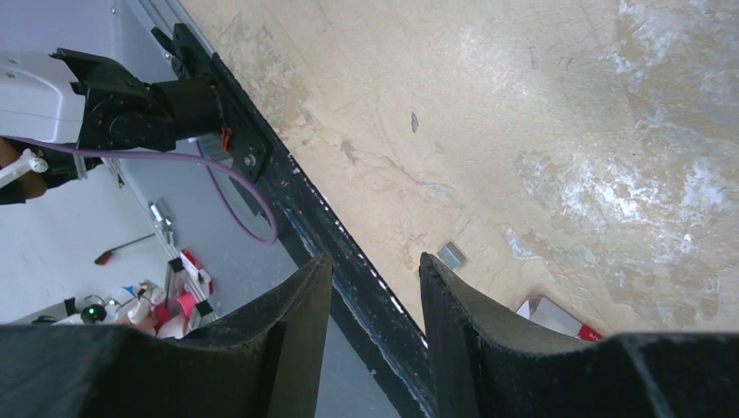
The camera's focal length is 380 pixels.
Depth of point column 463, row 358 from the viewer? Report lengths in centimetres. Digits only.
7.8
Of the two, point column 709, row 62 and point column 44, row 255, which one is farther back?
point column 44, row 255
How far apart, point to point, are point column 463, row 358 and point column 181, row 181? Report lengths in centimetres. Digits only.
64.5
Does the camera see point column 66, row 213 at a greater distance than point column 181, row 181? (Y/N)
Y
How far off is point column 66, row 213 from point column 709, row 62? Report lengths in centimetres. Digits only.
302.4
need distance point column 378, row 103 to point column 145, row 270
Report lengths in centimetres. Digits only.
266.8
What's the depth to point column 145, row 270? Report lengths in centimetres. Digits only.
244.5
